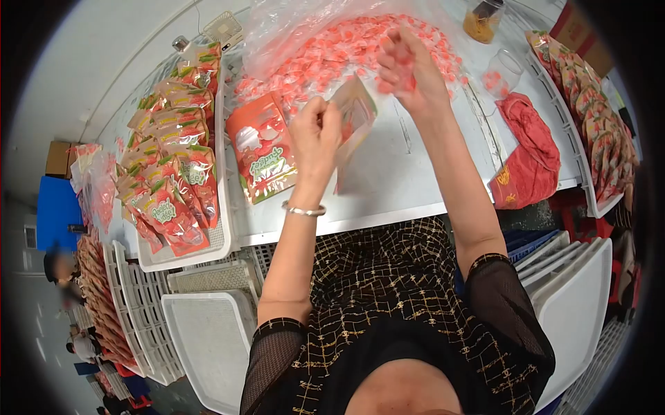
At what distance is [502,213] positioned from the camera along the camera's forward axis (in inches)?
34.84

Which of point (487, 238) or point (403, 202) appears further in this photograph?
point (403, 202)

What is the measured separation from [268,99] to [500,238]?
1.856 ft

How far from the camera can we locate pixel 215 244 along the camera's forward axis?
49.6 cm

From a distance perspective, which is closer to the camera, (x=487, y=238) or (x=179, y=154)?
(x=487, y=238)

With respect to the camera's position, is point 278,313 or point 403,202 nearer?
point 278,313

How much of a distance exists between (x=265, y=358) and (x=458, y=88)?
685 millimetres

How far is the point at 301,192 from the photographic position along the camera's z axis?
0.825 ft

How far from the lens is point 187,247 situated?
512 millimetres

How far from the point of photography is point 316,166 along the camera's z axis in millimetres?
235

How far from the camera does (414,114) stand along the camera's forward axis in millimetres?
221

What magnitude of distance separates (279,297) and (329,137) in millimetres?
229

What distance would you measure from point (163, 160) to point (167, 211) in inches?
5.18

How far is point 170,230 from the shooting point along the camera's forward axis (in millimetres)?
460

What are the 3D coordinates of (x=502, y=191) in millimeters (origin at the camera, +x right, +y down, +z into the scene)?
(410, -53, 360)

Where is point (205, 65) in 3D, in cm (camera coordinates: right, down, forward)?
(-34.9, -43.7, 43.5)

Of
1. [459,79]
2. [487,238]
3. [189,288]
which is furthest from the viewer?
[189,288]

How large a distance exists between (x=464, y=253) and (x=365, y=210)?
22.9 centimetres

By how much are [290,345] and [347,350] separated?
70mm

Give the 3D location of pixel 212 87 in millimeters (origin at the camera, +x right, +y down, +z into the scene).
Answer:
(-331, -373, 482)

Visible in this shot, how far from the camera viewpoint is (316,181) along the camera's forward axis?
241 millimetres

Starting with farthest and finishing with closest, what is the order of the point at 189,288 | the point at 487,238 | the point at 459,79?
the point at 189,288 → the point at 459,79 → the point at 487,238

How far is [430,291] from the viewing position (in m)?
0.261
